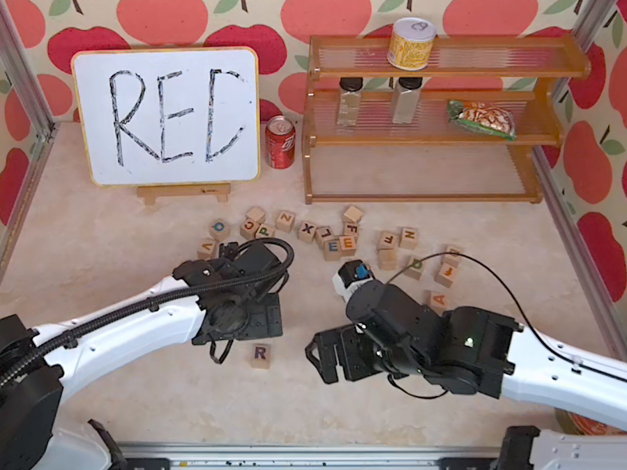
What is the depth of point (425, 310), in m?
0.57
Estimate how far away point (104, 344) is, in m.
0.48
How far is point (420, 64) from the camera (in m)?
0.90
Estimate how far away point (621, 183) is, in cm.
96.0
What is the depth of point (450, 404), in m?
0.83
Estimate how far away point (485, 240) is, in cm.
103.1
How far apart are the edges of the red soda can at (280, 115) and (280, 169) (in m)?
0.12
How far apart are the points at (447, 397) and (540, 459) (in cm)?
21.1
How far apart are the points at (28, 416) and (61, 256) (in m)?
0.63
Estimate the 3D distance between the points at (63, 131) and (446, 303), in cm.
93.0
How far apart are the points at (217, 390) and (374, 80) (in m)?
0.74
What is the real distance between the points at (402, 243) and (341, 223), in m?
0.13
